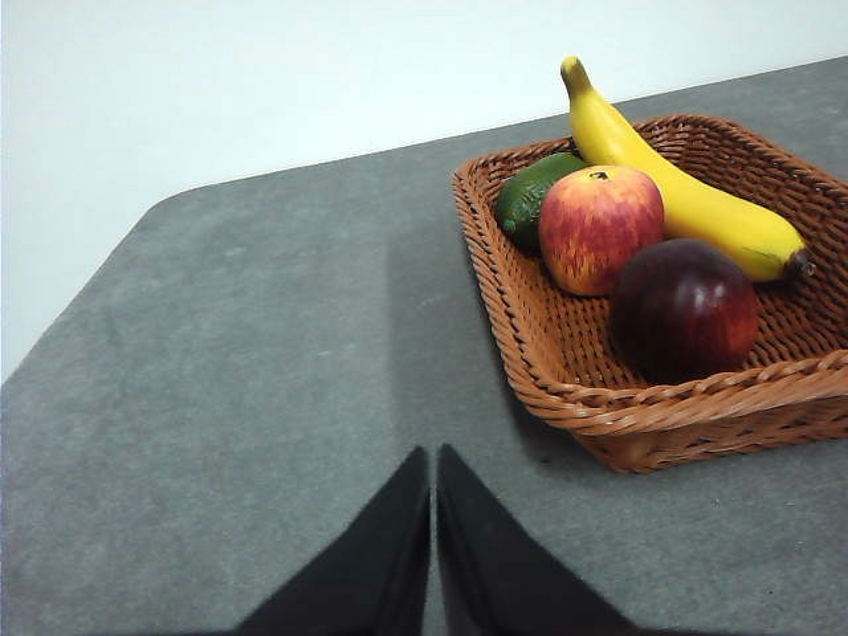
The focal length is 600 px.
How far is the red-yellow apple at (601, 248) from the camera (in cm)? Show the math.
Physical size ≈ 7.1 cm
Endpoints: (601, 166), (601, 294)
Size in pixels = 294 - 166 = 128 px
Depth = focal length · physical size / size in pixels = 600 · 7.1 / 128 = 33.3 cm
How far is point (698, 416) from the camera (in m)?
0.203
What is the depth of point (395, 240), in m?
0.493
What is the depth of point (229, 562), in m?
0.255
